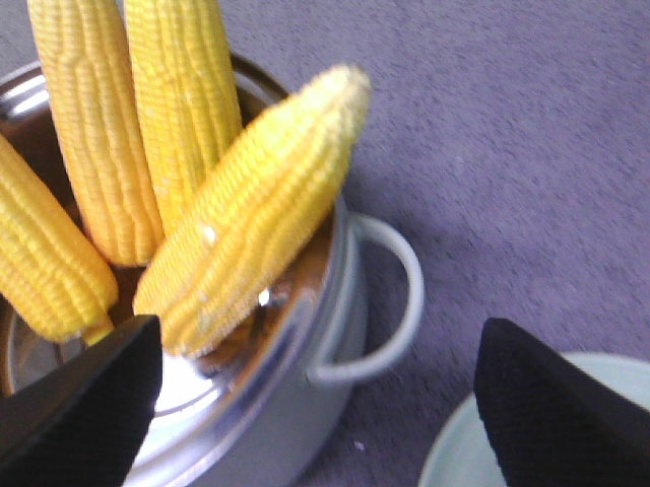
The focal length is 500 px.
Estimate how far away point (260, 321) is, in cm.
30.5
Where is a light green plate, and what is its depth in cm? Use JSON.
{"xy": [461, 461], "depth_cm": 27.2}
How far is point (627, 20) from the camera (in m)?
0.440
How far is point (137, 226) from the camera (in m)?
0.281
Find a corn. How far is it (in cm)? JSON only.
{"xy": [271, 190], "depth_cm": 18.7}
